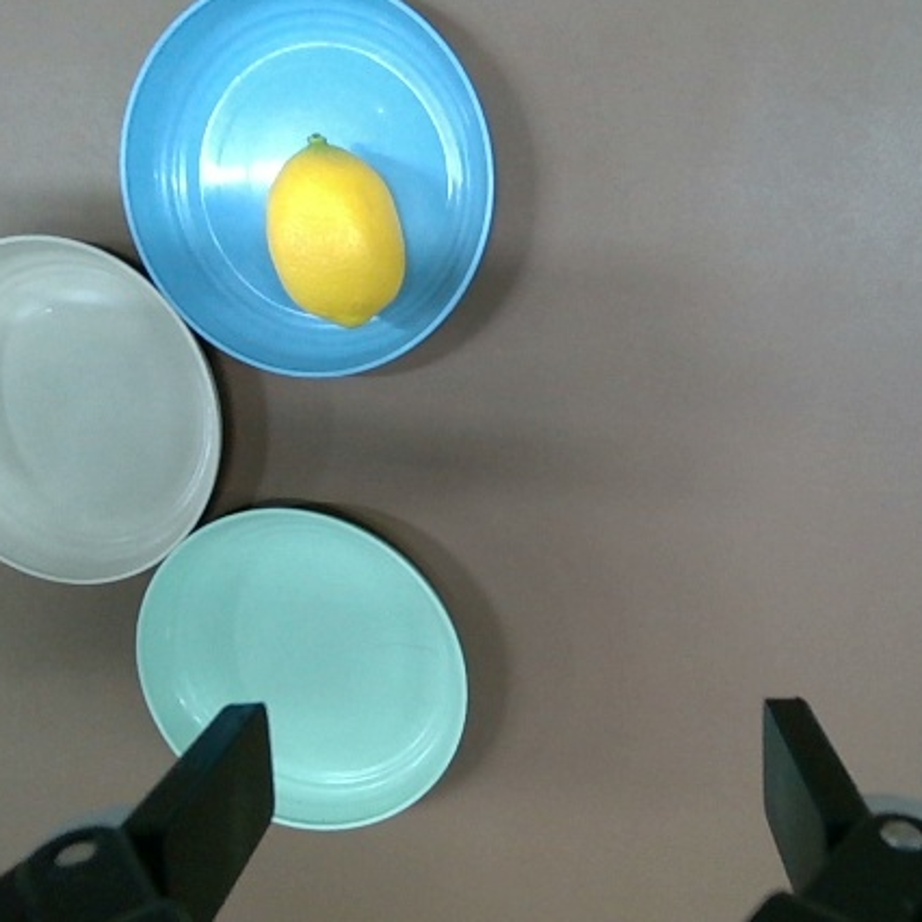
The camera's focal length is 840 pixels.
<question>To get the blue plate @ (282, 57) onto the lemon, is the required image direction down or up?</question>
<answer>down</answer>
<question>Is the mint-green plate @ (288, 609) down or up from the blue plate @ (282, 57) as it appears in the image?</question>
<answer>down</answer>
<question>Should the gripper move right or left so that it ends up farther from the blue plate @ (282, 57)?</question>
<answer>right</answer>
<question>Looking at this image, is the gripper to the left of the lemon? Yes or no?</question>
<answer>no</answer>
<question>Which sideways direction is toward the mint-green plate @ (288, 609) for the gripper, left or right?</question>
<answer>left</answer>
